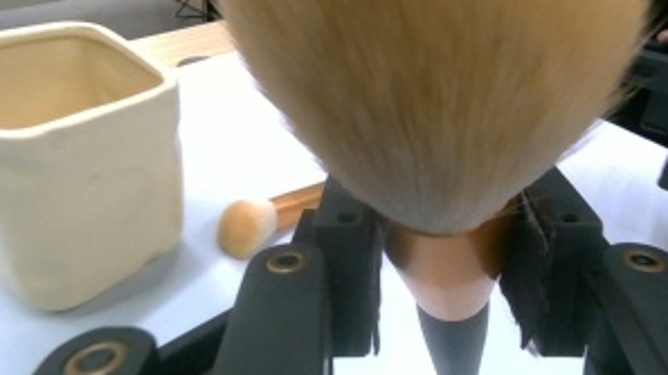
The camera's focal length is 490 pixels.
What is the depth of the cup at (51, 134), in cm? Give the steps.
Real size ≈ 13.2 cm
Endpoints: (34, 28), (79, 302)
Apparent size = √((79 − 34)² + (302 − 28)²) = 278 px
Depth = focal length × real size ÷ apparent size = 490 × 13.2 ÷ 278 = 23.3 cm
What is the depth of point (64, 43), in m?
0.237
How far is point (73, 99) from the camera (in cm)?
25.6
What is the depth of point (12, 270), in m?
0.213
